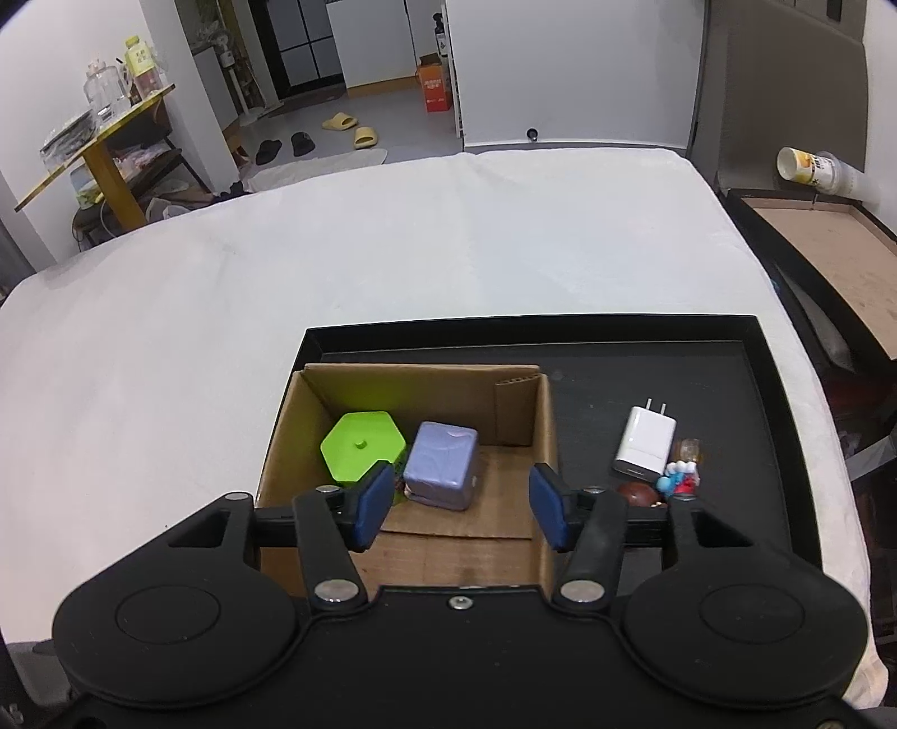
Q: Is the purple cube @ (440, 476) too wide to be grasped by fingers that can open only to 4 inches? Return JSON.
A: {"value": false}
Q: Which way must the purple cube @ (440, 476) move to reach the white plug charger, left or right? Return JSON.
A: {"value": "right"}
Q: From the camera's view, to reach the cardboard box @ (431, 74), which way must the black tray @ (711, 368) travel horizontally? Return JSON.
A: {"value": "left"}
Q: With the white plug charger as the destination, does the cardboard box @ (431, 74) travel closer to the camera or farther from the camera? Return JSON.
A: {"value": "closer"}
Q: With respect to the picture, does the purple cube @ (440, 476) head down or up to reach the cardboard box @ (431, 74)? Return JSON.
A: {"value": "up"}
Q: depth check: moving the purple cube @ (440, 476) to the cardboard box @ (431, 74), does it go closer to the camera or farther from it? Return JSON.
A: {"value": "farther"}
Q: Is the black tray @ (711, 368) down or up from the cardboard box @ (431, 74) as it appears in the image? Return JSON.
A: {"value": "down"}
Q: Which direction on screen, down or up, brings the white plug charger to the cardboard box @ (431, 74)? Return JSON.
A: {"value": "up"}
